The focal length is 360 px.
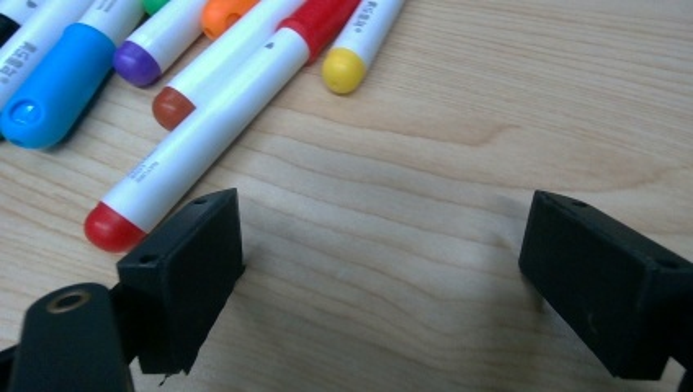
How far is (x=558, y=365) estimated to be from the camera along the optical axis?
0.090 metres

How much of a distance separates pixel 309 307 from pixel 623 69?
14.7cm

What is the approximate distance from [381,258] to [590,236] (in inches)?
2.05

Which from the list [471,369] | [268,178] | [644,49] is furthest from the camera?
[644,49]

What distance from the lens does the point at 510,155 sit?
11.9cm

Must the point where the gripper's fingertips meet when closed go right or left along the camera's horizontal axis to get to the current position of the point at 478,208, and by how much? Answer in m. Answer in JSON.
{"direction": "right", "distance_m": 0.032}

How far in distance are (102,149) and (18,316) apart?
0.180ft

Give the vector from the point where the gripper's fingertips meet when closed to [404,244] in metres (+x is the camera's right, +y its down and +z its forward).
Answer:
(0.008, 0.008, -0.007)

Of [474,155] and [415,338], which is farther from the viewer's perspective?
[474,155]

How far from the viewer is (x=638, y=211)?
110 mm

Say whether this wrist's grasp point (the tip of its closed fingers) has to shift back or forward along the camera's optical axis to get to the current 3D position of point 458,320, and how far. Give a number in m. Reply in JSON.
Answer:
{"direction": "back", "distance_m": 0.017}

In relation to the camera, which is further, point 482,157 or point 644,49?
point 644,49

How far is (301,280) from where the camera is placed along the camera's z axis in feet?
0.330

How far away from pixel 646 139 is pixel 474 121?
59 mm

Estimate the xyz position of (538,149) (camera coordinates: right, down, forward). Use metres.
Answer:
(0.065, -0.016, 0.120)

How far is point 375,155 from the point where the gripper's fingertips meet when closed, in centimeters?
2.1

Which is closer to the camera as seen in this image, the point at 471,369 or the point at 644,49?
the point at 471,369

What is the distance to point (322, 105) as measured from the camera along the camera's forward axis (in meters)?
0.129

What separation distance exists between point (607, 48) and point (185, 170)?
16.5cm

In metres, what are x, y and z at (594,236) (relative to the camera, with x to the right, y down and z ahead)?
(0.048, 0.008, 0.068)

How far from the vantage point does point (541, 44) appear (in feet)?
0.469

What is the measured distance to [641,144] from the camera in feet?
0.396

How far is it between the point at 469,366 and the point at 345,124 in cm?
8.3

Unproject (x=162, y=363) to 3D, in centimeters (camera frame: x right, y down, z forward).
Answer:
(-3.3, 3.0, 6.3)

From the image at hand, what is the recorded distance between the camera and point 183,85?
0.377 ft

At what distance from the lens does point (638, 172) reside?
11.6 centimetres

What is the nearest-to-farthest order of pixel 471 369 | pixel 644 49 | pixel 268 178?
pixel 471 369, pixel 268 178, pixel 644 49
